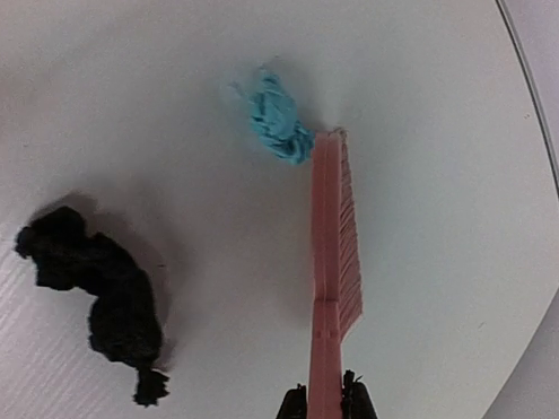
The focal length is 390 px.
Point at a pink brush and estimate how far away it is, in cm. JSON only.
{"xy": [337, 267], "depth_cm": 12.8}
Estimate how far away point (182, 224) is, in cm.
17.4
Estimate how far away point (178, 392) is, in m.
0.180
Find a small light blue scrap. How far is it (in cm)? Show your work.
Location: (277, 125)
Edge pixels: (255, 85), (303, 162)
Apparent size = √((303 - 255)² + (162 - 85)²) = 91 px
Actual size ≈ 4.6 cm
Depth = focal length · actual size / apparent size = 390 · 4.6 / 91 = 19.7 cm
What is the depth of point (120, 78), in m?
0.148
